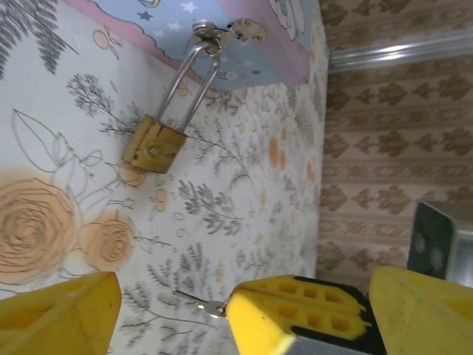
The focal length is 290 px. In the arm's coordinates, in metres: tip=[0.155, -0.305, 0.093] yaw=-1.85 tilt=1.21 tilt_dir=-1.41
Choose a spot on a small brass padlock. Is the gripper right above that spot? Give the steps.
Small brass padlock: pixel (154, 144)
Going straight down, the gripper lands at: (76, 256)
Offset right in the picture ≈ 0.030 m
Offset up in the picture ≈ 0.050 m
Picture right, in the arm's axes = (cos(yaw), sin(yaw)) = (cos(-1.85), sin(-1.85)) = (-0.276, -0.961)
Picture up, in the arm's axes = (-sin(yaw), cos(yaw)) = (0.961, -0.276)
Move = offset right × picture right + offset up × picture up = 0.030 × (-0.276, -0.961) + 0.050 × (0.961, -0.276) = (0.040, -0.043) m
Target = tip + move = (0.155, -0.305) + (0.040, -0.043) = (0.195, -0.348) m
Distance to move = √(0.040² + (-0.043)²) = 0.059 m
Lined up (within 0.02 m)? 0.059 ≥ 0.02, so no
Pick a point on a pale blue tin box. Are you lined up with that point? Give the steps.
Pale blue tin box: pixel (281, 55)
Going straight down, the gripper lands at: (76, 256)
Offset right in the picture ≈ 0.073 m
Offset up in the picture ≈ 0.099 m
Picture right, in the arm's axes = (cos(yaw), sin(yaw)) = (cos(-1.85), sin(-1.85)) = (-0.276, -0.961)
Picture up, in the arm's axes = (-sin(yaw), cos(yaw)) = (0.961, -0.276)
Move = offset right × picture right + offset up × picture up = 0.073 × (-0.276, -0.961) + 0.099 × (0.961, -0.276) = (0.075, -0.097) m
Target = tip + move = (0.155, -0.305) + (0.075, -0.097) = (0.230, -0.402) m
Distance to move = √(0.075² + (-0.097)²) = 0.123 m
Lined up (within 0.02 m)? 0.123 ≥ 0.02, so no
